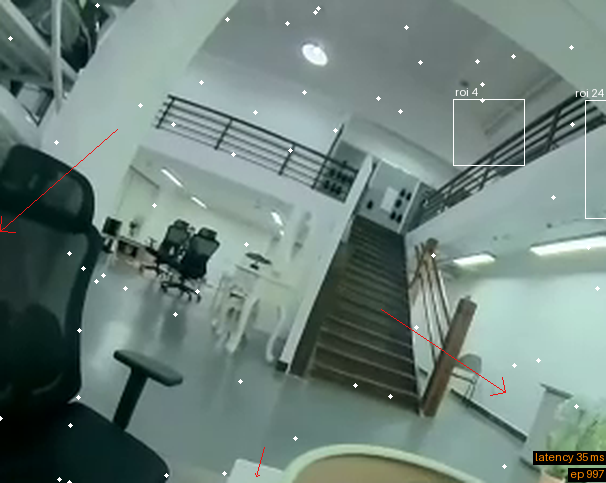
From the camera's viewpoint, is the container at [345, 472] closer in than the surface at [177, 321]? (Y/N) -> Y
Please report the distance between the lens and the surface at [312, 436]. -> ~172 centimetres
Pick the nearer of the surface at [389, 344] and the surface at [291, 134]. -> The surface at [389, 344]
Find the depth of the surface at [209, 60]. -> ~635 centimetres
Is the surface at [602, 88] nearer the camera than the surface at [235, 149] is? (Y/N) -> Y
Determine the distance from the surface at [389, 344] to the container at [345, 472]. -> ~335 centimetres
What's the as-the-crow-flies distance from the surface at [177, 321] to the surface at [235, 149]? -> ~381 centimetres
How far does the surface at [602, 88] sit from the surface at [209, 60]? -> ~656 centimetres
